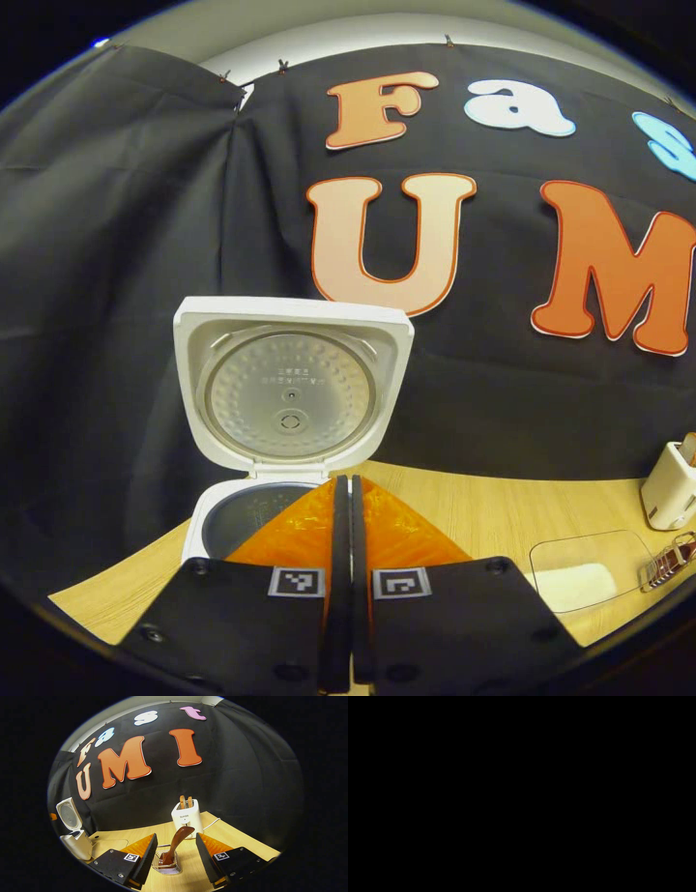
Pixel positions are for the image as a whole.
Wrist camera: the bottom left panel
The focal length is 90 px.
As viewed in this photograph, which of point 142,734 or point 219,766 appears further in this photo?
point 219,766

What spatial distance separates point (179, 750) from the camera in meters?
0.482

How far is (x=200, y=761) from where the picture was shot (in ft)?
1.707

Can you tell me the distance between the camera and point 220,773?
56.0 cm

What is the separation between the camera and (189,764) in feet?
1.685

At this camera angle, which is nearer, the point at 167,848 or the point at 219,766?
the point at 167,848

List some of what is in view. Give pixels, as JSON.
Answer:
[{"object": "spoon", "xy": [177, 844]}]

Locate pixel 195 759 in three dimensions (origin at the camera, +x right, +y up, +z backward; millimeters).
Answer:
(131, 268, -511)

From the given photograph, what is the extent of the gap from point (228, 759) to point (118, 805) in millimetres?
867

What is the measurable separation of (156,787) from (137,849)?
45.7cm

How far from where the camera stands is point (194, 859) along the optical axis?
0.228 m

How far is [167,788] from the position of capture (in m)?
0.531

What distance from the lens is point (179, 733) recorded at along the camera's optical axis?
1.498 ft

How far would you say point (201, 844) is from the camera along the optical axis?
110 millimetres

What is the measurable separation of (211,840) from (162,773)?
474 millimetres

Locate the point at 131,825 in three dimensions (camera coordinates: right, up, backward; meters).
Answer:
(-0.327, -0.245, -0.563)

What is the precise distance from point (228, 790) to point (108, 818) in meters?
0.923
